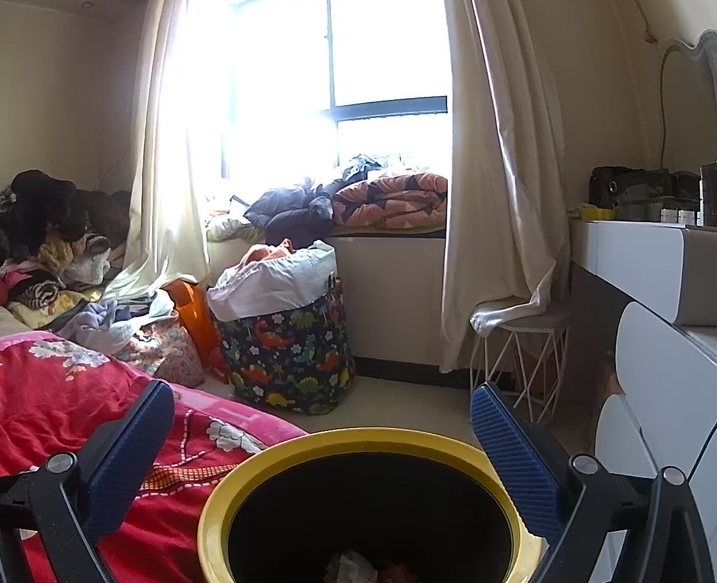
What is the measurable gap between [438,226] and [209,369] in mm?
1343

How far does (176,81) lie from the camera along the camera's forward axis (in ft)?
6.291

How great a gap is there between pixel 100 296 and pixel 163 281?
368mm

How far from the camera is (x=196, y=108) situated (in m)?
2.054

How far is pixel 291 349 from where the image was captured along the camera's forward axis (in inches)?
54.51

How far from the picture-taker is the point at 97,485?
59mm

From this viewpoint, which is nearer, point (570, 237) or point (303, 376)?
point (570, 237)

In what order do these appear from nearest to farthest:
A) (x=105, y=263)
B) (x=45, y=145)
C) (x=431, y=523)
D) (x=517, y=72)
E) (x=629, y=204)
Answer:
(x=431, y=523) → (x=629, y=204) → (x=517, y=72) → (x=105, y=263) → (x=45, y=145)

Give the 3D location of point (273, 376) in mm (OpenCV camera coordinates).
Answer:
(-334, 340, 1413)

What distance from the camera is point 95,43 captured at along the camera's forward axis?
212.5 centimetres

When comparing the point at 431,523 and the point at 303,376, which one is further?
the point at 303,376

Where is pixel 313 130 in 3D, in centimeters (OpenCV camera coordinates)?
(-25.7, -96.6, 203.9)

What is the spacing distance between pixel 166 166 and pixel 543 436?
2377 millimetres

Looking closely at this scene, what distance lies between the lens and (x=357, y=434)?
15.53 inches

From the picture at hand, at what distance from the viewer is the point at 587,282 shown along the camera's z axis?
1269mm

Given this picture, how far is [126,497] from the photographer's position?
69mm

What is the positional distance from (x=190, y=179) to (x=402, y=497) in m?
2.131

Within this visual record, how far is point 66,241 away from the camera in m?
1.496

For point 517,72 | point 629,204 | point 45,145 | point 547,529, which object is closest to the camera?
point 547,529

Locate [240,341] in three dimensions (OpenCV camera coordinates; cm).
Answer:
(-47.0, 20.2, 140.7)

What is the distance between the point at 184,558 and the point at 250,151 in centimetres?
237.5

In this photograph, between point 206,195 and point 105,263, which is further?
point 206,195

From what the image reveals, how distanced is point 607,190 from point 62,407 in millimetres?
1611
